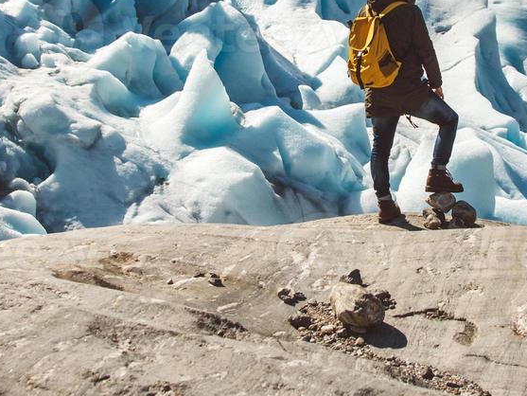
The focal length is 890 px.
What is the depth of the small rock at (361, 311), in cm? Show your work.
Edge pixels: (331, 307), (385, 307)
True span ≈ 25.7 cm
Apparent span = 385 - 331 = 54 px
Distance from the camera = focal length × true span / apparent span = 890 × 25.7 / 54 = 423.6 cm
